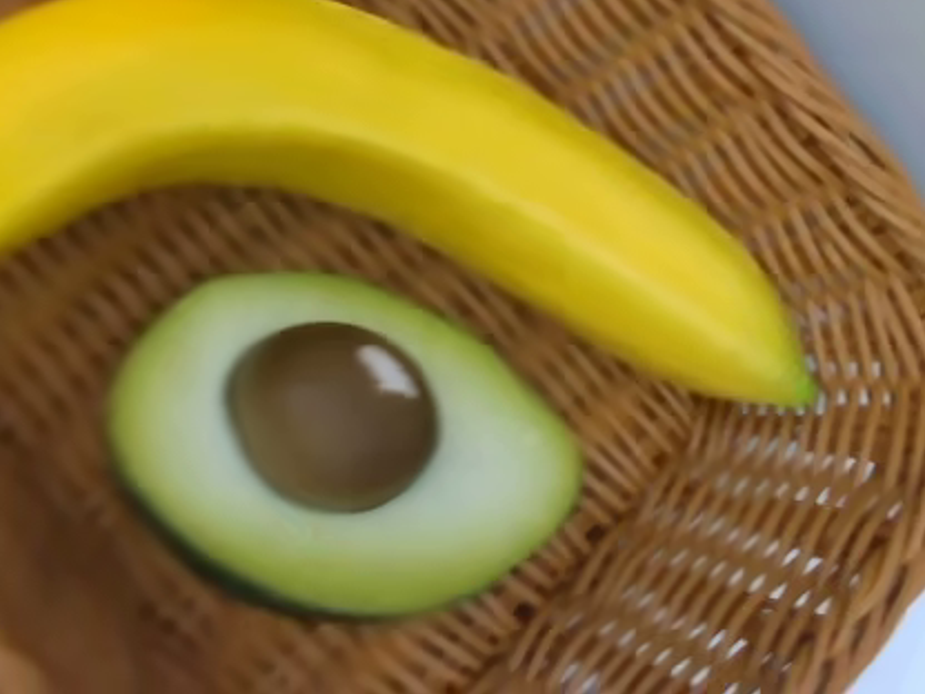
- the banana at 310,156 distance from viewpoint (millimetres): 247
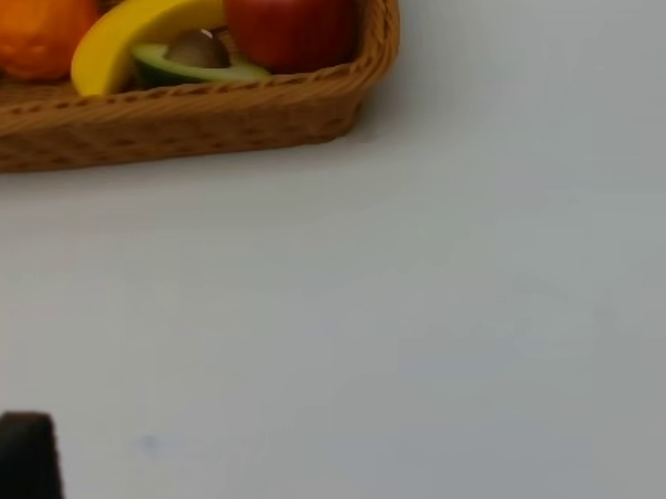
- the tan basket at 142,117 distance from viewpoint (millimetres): 485
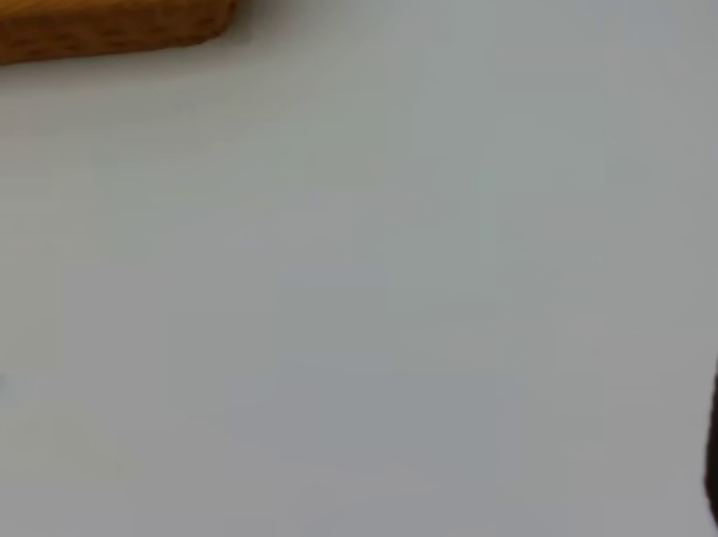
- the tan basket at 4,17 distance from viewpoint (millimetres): 485
